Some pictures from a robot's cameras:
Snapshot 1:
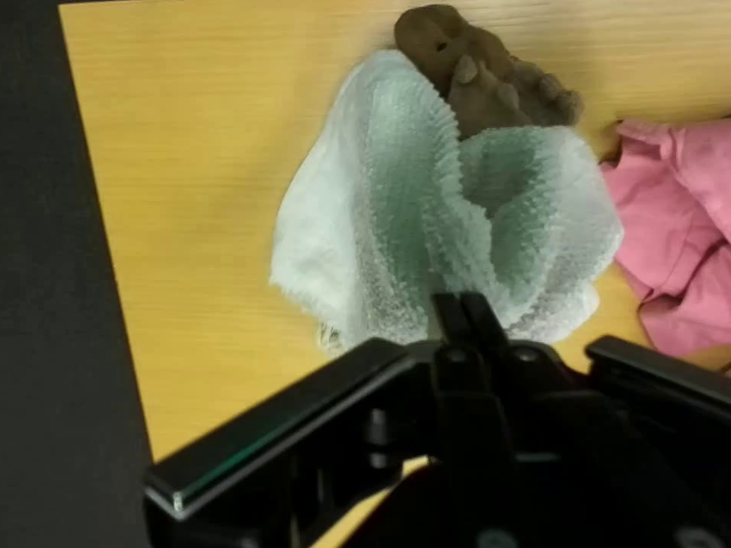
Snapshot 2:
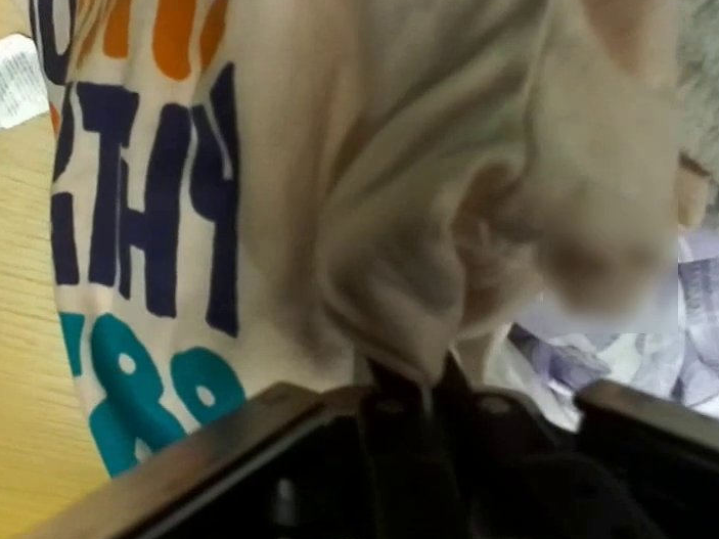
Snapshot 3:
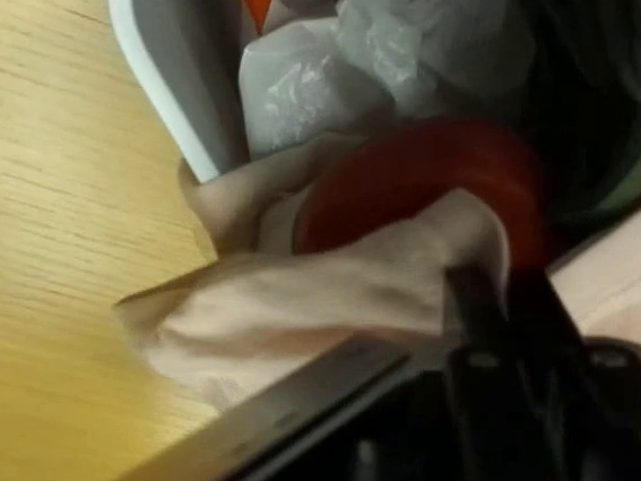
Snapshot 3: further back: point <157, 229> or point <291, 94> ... Point <157, 229>.
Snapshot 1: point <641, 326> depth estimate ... 16.8 inches.
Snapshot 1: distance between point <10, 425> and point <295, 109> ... 61.8 inches.
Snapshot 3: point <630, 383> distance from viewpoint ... 4.6 inches.
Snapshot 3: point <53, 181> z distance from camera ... 15.0 inches.
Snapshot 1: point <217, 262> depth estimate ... 18.3 inches.
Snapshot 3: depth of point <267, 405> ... 4.5 inches.
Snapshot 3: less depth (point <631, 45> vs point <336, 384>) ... Point <336, 384>.
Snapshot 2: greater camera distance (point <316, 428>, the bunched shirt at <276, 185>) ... The bunched shirt at <276, 185>.
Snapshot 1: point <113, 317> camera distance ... 54.6 inches.
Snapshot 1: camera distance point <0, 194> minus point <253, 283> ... 33.0 inches.
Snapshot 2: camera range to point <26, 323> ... 13.6 inches.
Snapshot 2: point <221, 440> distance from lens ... 4.4 inches.
